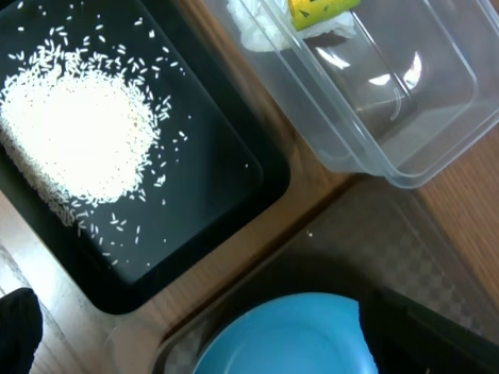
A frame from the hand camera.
Operator: To reach the yellow-green wrapper at (x=315, y=6), which way would the black tray at (x=230, y=175) need to slide across the image, right or left?
Robot: right
Operator: Relative to where the yellow-green wrapper at (x=315, y=6) is in the frame, is the black tray at (x=230, y=175) up or down?
Robot: down
Operator: Would the fingertips end up short of the yellow-green wrapper at (x=315, y=6) if the gripper moved forward exactly 0.18 metres? (yes/no)
Robot: yes
